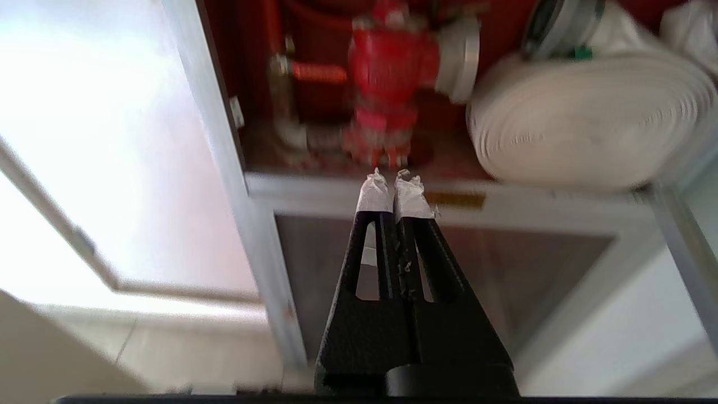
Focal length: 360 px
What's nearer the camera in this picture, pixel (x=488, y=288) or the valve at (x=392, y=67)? valve at (x=392, y=67)
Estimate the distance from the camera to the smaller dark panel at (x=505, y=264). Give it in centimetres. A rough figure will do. 64
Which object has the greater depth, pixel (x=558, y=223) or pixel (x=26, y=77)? pixel (x=26, y=77)
